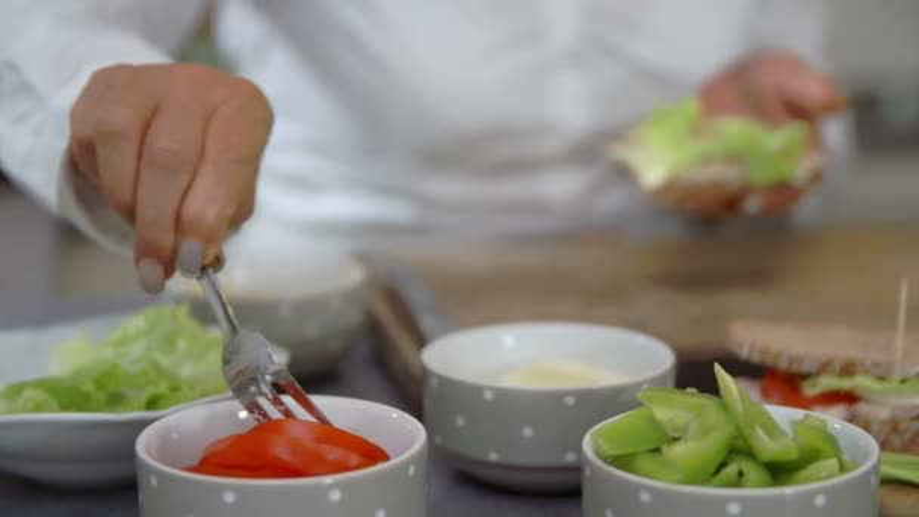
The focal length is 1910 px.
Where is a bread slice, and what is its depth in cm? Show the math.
Position in the image: (717, 185)
Edges: (614, 160), (818, 183)
Span in pixels = √((818 − 614)² + (183 − 160)²) = 205 px
Physical span ≈ 13.3 cm
Depth = focal length × physical span ÷ span in pixels = 1910 × 13.3 ÷ 205 = 123.9 cm
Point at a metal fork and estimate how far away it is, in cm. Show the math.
Position in the image: (254, 365)
Edges: (198, 275), (289, 417)
Span in pixels = √((289 − 198)² + (417 − 275)²) = 169 px
Physical span ≈ 7.1 cm
Depth = focal length × physical span ÷ span in pixels = 1910 × 7.1 ÷ 169 = 80.2 cm
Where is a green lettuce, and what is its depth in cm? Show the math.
Position in the image: (712, 144)
Edges: (617, 145), (806, 148)
Span in pixels = √((806 − 617)² + (148 − 145)²) = 189 px
Physical span ≈ 12.3 cm
Depth = focal length × physical span ÷ span in pixels = 1910 × 12.3 ÷ 189 = 124.3 cm
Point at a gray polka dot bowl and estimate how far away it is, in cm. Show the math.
Position in the image: (531, 413)
Edges: (428, 425), (673, 359)
Span in pixels = √((673 − 428)² + (425 − 359)²) = 254 px
Physical span ≈ 11.0 cm
Depth = focal length × physical span ÷ span in pixels = 1910 × 11.0 ÷ 254 = 82.7 cm
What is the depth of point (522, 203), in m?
1.342
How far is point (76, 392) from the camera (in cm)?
83.5
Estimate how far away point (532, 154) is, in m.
1.318
